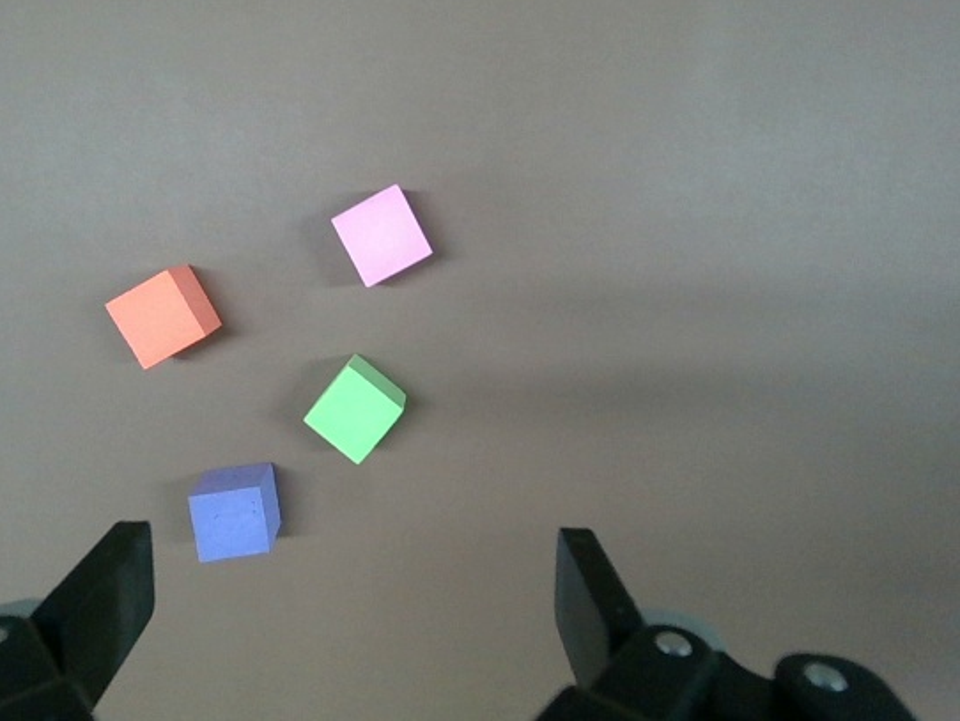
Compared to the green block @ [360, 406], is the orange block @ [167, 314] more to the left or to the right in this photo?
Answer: Left
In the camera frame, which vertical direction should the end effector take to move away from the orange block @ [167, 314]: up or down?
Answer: Down
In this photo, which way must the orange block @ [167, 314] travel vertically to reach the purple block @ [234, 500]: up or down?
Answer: Down
